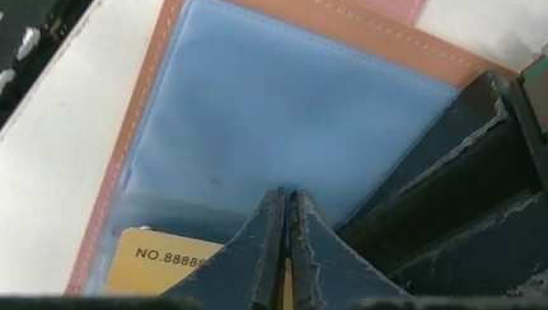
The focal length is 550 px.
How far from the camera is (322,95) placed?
144 millimetres

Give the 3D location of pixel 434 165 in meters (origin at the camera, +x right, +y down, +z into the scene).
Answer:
(0.041, 0.003, 0.138)

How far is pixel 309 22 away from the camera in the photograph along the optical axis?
136 mm

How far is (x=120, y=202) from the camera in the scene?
14.8cm

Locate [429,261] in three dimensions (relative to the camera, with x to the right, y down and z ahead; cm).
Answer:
(3.5, 2.4, 12.4)

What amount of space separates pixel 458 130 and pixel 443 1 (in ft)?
0.11

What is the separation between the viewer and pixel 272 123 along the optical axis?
145 millimetres

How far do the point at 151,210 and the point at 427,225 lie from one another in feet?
0.24

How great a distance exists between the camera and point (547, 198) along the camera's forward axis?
10.3 centimetres

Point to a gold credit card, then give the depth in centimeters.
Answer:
[157, 257], 14.0 centimeters

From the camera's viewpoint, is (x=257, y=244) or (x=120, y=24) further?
(x=120, y=24)

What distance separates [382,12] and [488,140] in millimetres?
42

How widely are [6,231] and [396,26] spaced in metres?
0.12

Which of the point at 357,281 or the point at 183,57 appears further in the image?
the point at 183,57

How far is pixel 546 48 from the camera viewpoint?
0.13 metres

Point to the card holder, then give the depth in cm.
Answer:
(265, 98), 14.1 cm

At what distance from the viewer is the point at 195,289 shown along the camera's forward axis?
0.08 metres

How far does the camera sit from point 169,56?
0.13 meters

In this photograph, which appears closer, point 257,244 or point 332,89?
point 257,244
